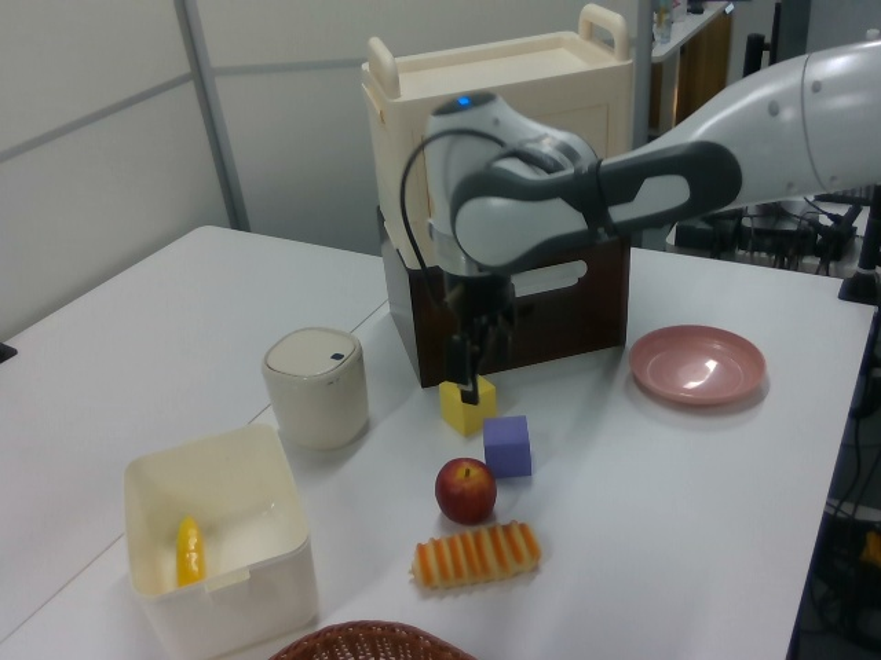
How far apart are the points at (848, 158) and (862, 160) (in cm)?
0.9
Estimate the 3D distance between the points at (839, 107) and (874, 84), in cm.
2.7
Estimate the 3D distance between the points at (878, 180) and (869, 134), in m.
0.05
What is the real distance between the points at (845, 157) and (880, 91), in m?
0.05
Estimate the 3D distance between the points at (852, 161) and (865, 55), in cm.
7.5
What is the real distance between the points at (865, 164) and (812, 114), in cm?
5.3
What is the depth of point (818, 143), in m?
0.62
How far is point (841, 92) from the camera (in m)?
0.60
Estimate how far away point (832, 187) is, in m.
0.65
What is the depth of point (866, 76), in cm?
59.7
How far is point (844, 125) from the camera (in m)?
0.61
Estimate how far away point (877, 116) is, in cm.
59.4
